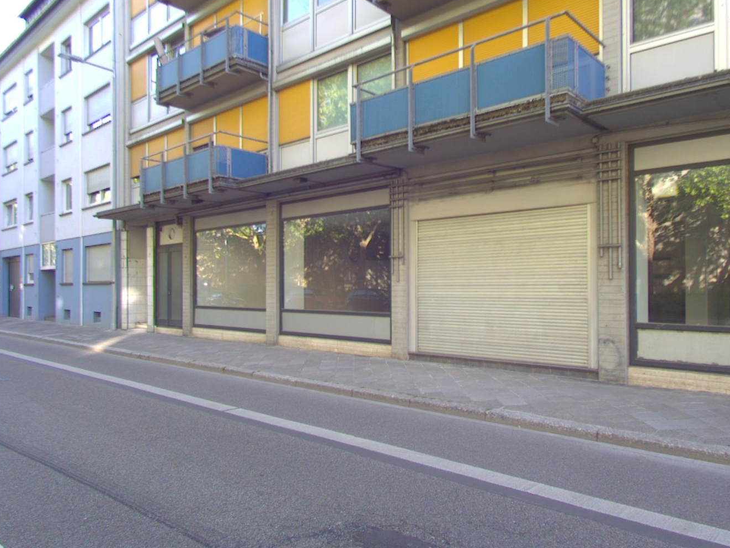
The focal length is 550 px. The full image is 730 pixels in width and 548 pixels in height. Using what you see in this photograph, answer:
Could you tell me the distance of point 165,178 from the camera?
1400 centimetres

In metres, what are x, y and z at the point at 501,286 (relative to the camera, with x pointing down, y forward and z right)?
(0.21, 9.13, 2.29)

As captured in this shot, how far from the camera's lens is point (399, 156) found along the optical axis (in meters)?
9.48

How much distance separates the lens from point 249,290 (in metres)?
17.4

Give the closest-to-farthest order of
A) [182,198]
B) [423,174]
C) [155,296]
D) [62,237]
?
[423,174], [182,198], [155,296], [62,237]

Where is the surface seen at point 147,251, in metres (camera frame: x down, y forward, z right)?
(-0.69, 17.62, -6.85)

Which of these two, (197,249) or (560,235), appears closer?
(560,235)

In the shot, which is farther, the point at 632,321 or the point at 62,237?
the point at 62,237

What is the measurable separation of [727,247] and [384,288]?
11985 millimetres

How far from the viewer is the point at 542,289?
28.4 feet

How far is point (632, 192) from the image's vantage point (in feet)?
25.4

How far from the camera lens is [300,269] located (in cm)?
1368

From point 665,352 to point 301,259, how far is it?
8.53 meters

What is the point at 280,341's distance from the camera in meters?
13.1

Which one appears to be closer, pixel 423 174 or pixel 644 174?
pixel 644 174

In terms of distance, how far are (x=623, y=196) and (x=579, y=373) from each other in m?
2.59

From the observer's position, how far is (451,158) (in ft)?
31.3

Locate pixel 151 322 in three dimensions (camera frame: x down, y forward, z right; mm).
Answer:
(1468, 17429, -6670)

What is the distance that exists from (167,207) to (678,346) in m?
12.8

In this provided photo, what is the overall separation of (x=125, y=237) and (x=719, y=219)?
17347 millimetres

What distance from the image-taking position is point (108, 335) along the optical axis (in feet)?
58.5

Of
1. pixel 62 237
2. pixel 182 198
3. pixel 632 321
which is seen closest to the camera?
pixel 632 321

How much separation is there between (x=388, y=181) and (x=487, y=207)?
7.37ft
